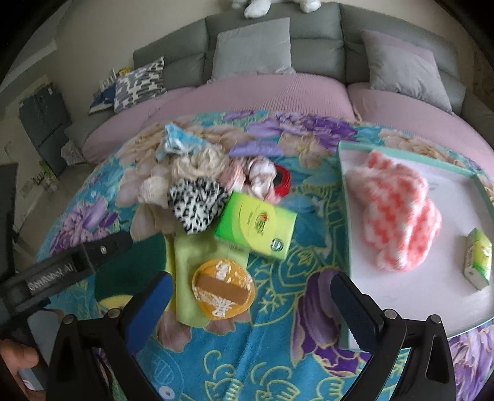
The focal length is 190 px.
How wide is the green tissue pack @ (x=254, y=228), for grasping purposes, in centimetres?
6.3 centimetres or so.
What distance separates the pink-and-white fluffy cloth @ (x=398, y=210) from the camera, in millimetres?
It's roughly 127 millimetres from the lens.
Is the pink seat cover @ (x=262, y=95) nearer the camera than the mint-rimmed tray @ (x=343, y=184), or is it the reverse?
The closer one is the mint-rimmed tray.
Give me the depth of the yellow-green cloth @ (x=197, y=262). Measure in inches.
Somewhere near 6.5 inches.
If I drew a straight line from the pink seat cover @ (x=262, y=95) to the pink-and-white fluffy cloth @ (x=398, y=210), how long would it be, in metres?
Just about 0.485 metres.
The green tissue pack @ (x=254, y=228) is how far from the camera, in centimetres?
15.9 centimetres from the camera.
